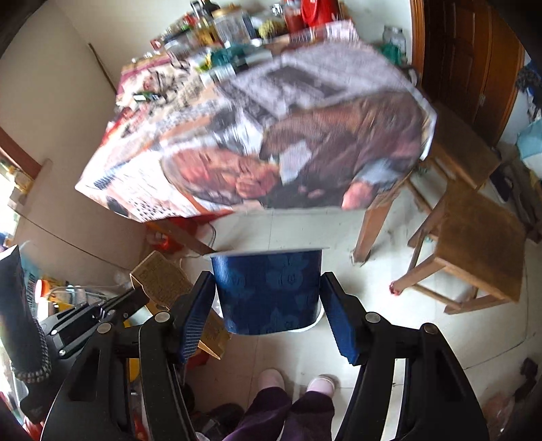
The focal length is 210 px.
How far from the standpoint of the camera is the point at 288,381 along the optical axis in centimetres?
65.3

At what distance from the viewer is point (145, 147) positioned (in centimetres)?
30.1

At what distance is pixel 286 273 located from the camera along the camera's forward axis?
9.6 centimetres

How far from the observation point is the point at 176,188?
14.23 inches

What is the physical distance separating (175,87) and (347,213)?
2.745ft

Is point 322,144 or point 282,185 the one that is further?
point 282,185

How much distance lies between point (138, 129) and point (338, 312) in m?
0.49

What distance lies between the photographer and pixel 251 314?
9.6 centimetres

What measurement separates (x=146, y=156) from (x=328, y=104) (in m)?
0.29

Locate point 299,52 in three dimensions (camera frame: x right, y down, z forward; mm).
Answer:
(63, -351, 329)

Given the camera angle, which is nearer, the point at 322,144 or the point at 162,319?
the point at 162,319

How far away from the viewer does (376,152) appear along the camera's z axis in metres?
0.23

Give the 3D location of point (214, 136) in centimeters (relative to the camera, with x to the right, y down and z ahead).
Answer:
(-7.3, -10.9, 24.7)

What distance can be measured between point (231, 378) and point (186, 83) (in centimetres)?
108.0

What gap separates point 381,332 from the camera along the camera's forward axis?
0.202 ft

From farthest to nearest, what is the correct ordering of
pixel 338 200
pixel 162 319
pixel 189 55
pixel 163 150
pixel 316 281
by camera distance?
pixel 189 55
pixel 338 200
pixel 163 150
pixel 316 281
pixel 162 319

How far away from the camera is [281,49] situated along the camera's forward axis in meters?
0.37

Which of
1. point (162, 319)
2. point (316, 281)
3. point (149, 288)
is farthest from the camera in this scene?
point (149, 288)

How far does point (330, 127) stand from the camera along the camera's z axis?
21.2 centimetres

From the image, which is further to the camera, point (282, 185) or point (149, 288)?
point (282, 185)

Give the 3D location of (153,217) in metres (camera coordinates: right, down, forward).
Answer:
(-0.316, -0.009, 0.499)

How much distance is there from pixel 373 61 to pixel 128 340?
0.45 meters

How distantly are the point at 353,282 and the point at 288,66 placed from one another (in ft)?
2.53
